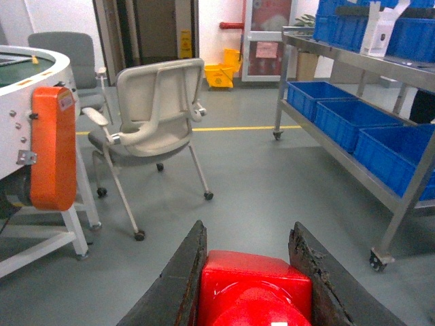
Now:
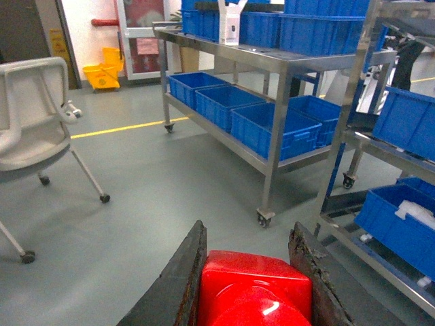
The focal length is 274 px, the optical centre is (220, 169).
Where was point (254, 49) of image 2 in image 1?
[409, 64]
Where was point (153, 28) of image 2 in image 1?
[282, 32]
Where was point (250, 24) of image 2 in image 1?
[405, 32]
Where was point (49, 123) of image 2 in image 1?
[178, 119]
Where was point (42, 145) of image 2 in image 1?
[169, 138]
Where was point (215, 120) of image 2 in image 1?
[336, 137]
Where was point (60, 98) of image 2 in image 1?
[192, 96]
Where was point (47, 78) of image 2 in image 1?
[187, 77]
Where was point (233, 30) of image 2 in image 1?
[382, 39]
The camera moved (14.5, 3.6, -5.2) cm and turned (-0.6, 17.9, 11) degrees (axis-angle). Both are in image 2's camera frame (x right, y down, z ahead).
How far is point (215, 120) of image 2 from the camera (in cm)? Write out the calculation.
Same point in image 1: (336, 137)
Lens distortion: small
Corrected for the turn = (336, 137) rotated by (0.6, -17.9, -11) degrees = (237, 124)
Parallax in x = 237 - 215 = 22 px
Pixels from centre = 237 - 220 = 17 px
Depth = (focal length × move right - pixels from centre × move ahead) / parallax = (274 × 14.5 - 17 × (-5.2)) / 22 = (3973 - (-88.4)) / 22 = 4061.4 / 22 = 184.6 cm
